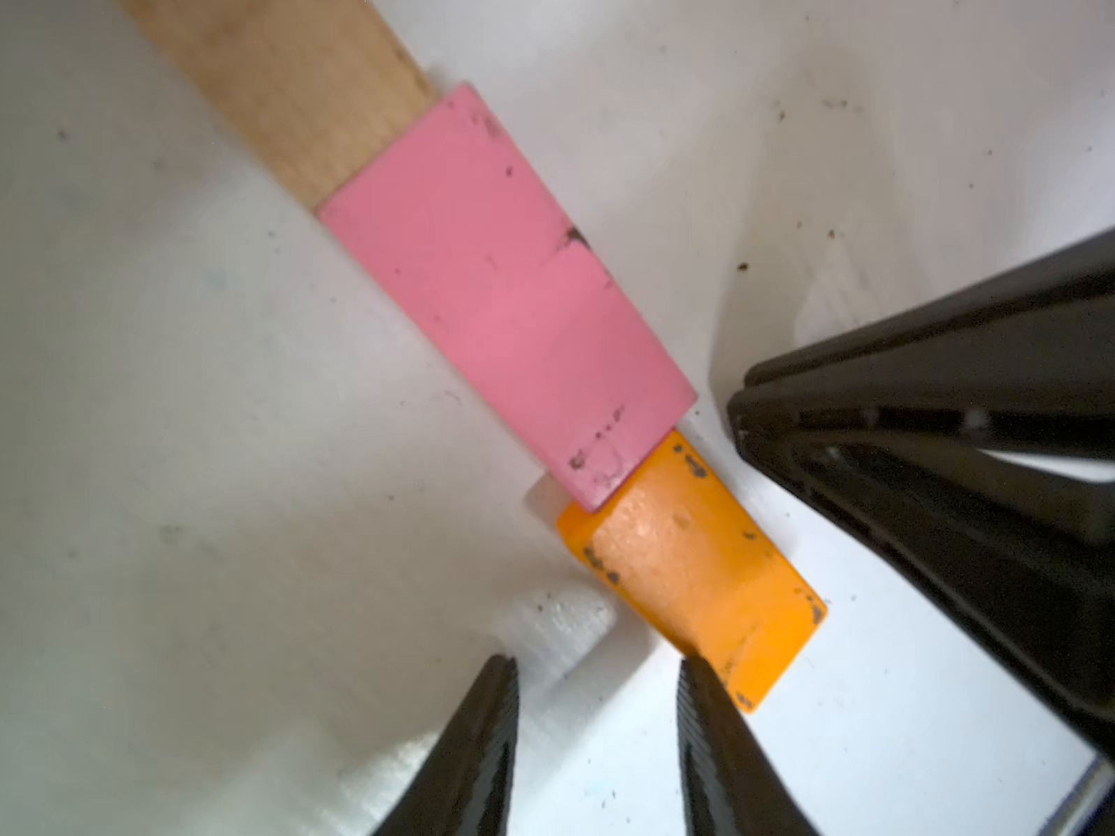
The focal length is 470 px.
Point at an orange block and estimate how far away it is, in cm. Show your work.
Location: (674, 544)
Opposite edges: (646, 620), (757, 527)
Size in the image = sqrt((757 - 646)**2 + (620 - 527)**2) = 145 px
Actual size ~ 2.8 cm
Depth = focal length * actual size / size in the image = 470 * 2.8 / 145 = 9.1 cm
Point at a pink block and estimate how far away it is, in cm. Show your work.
Location: (447, 219)
Opposite edges: (453, 362), (585, 243)
Size in the image = sqrt((585 - 453)**2 + (362 - 243)**2) = 178 px
Actual size ~ 2.7 cm
Depth = focal length * actual size / size in the image = 470 * 2.7 / 178 = 7.1 cm
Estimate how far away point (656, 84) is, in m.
0.08
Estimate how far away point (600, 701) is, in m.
0.10
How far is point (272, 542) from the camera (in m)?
0.07
